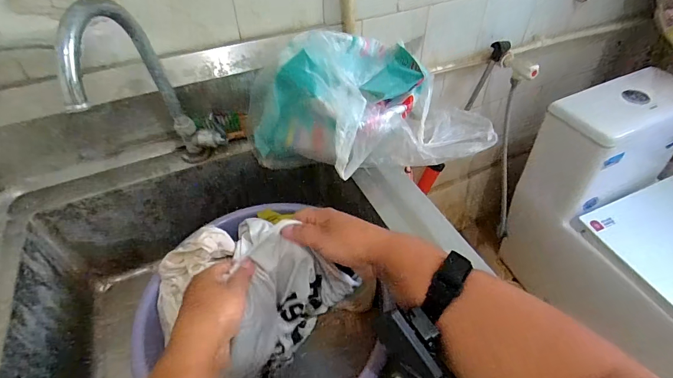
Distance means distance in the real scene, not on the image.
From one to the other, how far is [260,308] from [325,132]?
10.38 inches

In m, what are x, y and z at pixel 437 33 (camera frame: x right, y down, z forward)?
(0.212, -0.325, 0.757)

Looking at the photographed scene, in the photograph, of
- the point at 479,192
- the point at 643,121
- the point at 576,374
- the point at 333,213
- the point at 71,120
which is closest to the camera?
the point at 576,374

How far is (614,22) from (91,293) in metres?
1.347

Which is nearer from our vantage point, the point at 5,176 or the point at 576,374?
the point at 576,374

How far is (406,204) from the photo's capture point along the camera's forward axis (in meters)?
0.496

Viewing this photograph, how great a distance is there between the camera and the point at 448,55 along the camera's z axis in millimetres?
804

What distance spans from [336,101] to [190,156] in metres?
0.274

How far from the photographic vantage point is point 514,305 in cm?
31.5

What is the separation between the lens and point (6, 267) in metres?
0.453

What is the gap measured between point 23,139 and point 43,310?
0.797 feet

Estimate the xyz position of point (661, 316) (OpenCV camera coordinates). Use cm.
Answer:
(69.9, 27.5, 77.7)

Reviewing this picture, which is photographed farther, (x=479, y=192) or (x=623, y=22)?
(x=479, y=192)

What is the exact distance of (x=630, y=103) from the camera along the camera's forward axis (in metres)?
0.803

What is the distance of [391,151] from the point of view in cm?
55.3

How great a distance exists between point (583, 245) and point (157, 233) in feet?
3.121

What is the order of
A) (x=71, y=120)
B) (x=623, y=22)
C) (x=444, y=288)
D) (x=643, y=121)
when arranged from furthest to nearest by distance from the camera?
(x=623, y=22), (x=643, y=121), (x=71, y=120), (x=444, y=288)

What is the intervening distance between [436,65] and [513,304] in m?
0.617

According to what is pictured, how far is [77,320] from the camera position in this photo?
0.552 metres

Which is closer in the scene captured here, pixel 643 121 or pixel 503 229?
pixel 643 121

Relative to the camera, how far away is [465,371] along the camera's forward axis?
0.318 metres

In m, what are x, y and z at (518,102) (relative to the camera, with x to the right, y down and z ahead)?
(0.540, -0.255, 1.068)

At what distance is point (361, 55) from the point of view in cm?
54.0
